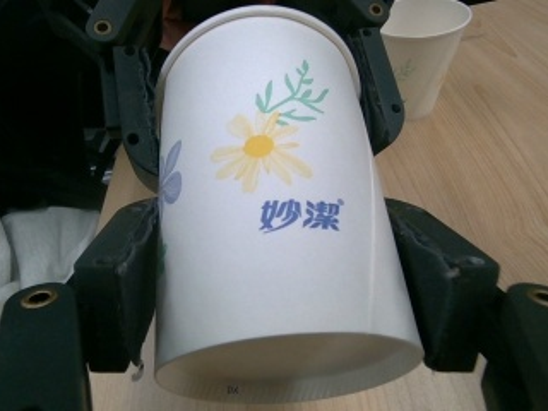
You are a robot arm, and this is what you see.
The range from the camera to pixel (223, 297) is 65 millimetres.
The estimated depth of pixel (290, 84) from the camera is 86 millimetres.
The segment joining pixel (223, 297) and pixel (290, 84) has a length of 50 millimetres.
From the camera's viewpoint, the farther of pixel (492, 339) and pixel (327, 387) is pixel (327, 387).
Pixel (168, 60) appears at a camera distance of 107 millimetres.
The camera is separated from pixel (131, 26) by 117 millimetres.
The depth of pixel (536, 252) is 243 millimetres.
